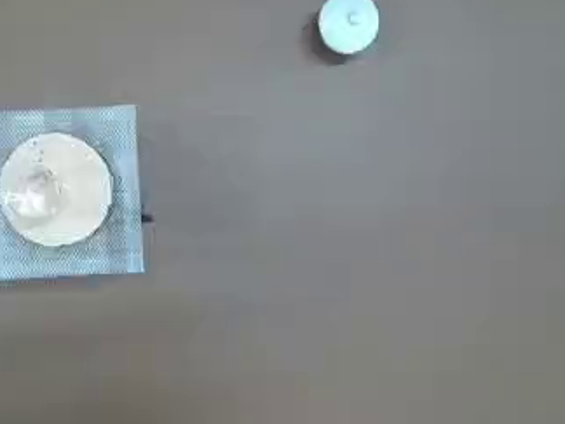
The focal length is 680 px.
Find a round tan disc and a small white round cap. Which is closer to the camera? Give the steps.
Round tan disc: pixel (53, 194), depth ≈ 49.8 cm
Small white round cap: pixel (347, 21), depth ≈ 57.4 cm
Depths: 49.8 < 57.4
Closer to the camera: round tan disc
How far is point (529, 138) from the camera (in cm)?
61.7
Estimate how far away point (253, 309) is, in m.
0.638
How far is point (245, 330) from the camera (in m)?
0.640
